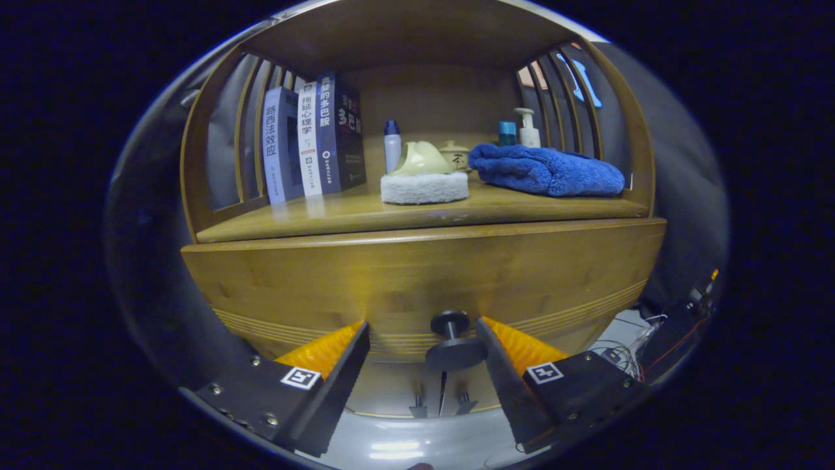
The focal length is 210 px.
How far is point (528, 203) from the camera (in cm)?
15.4
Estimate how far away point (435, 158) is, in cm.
16.6
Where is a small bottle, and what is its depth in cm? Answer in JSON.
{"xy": [393, 144], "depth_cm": 34.8}
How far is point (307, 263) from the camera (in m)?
0.130
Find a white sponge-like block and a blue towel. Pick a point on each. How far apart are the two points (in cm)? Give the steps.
White sponge-like block: pixel (404, 188), depth ≈ 16.1 cm
Blue towel: pixel (546, 172), depth ≈ 16.6 cm
Offset across the image ≈ 13.3 cm
Depth offset = 16.6 - 16.1 = 0.5 cm
Distance = √(offset across the image² + depth offset²) = √(13.3² + 0.5²) = 13.3 cm
